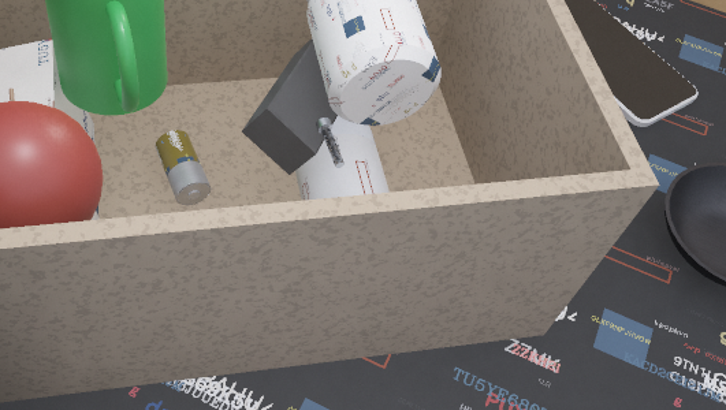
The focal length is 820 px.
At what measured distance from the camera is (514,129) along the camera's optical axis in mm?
555

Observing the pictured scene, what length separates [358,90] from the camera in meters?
0.491

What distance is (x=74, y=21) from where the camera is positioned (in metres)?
0.452

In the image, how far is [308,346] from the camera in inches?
19.72

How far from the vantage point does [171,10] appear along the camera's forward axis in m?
0.579

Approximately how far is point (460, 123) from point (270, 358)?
251mm

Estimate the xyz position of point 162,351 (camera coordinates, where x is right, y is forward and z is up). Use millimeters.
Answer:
(-117, 465, -86)

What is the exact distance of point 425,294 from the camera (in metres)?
0.476

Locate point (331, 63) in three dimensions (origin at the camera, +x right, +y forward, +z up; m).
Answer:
(-0.019, 0.490, 0.084)

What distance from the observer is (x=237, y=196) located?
588 mm

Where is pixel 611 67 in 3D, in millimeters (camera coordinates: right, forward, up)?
(208, 717, 115)

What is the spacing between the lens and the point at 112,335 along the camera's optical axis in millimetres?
436

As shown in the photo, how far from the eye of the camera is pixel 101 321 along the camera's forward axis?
0.421 meters
